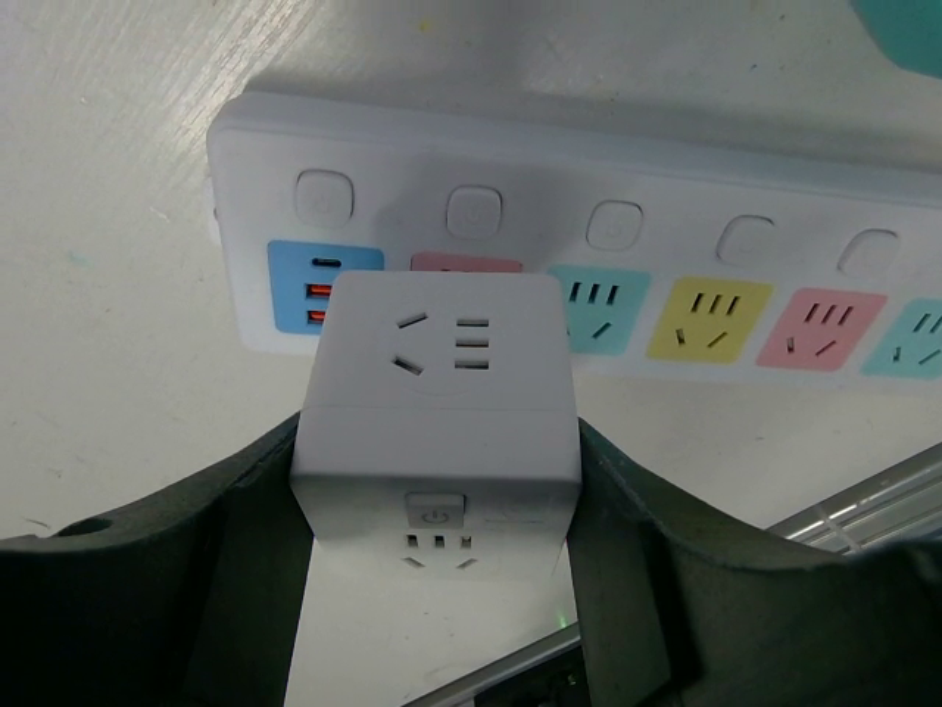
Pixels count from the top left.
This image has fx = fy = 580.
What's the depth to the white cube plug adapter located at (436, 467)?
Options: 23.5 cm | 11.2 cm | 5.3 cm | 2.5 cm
11.2 cm
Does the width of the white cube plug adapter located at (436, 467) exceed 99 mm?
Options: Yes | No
No
